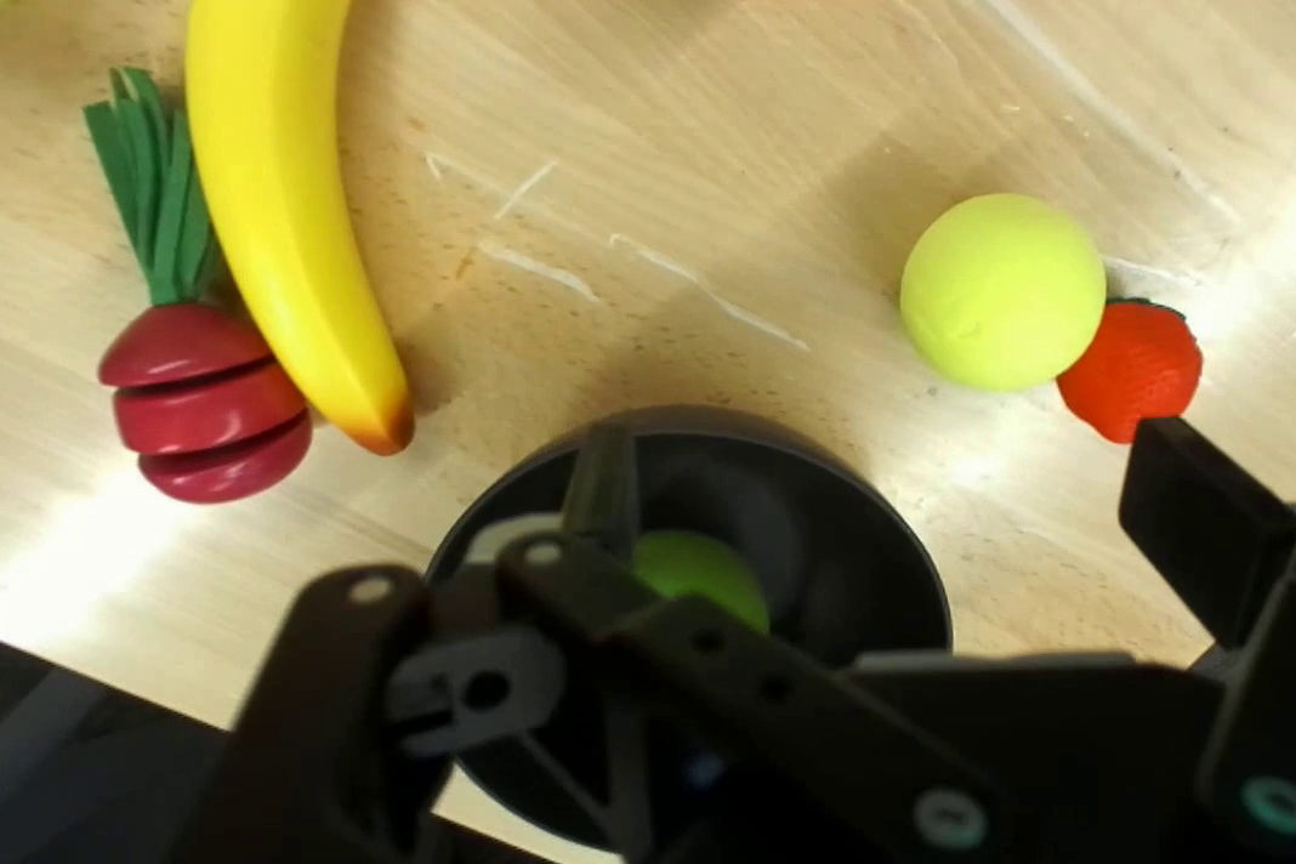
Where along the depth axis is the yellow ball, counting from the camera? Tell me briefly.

It's 25.5 cm away.

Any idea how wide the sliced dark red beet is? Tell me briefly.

Approximately 2.1 cm.

